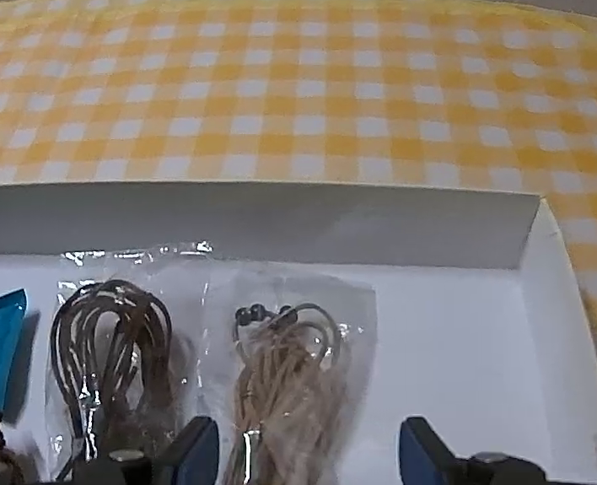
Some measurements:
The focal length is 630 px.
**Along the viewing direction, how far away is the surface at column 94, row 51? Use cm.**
It's about 46.7 cm away.

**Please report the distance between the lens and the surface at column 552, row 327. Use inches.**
10.1 in from the camera.

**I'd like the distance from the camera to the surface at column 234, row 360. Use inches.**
The depth is 10.9 in.

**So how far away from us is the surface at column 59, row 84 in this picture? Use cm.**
It's 44.1 cm away.

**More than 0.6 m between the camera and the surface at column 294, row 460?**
no

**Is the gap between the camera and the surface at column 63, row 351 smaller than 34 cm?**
yes

